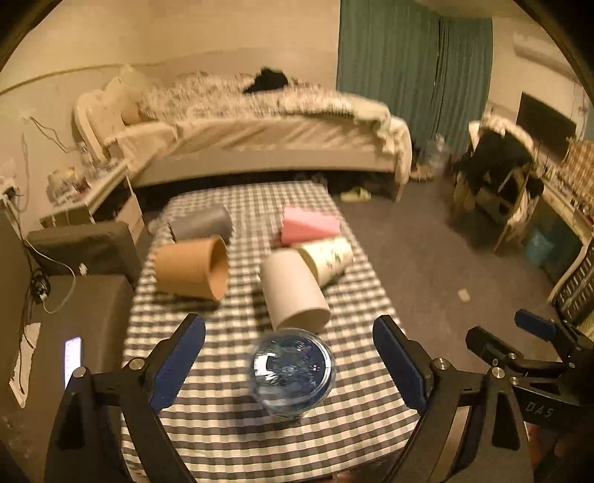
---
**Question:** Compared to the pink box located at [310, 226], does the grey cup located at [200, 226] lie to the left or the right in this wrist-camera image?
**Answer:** left

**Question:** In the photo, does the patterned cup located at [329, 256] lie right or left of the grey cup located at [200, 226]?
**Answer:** right

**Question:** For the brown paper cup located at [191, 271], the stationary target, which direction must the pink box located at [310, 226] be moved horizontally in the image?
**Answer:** left

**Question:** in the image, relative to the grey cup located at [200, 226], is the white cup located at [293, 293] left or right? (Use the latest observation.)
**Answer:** right

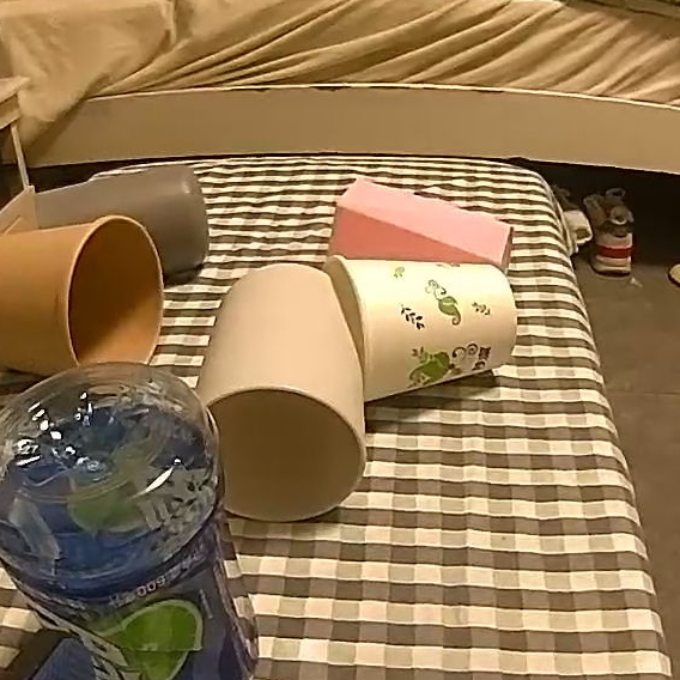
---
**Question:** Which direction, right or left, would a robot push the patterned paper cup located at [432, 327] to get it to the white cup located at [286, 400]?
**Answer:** left

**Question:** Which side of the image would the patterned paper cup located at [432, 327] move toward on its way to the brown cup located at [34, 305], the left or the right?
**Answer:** left

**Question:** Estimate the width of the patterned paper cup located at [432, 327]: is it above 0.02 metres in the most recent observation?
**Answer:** yes

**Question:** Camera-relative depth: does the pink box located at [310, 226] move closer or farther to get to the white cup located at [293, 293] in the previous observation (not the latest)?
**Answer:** closer

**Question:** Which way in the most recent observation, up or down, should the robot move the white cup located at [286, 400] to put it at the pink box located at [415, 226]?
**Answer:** up

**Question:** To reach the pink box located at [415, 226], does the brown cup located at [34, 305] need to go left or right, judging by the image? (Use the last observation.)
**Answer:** right

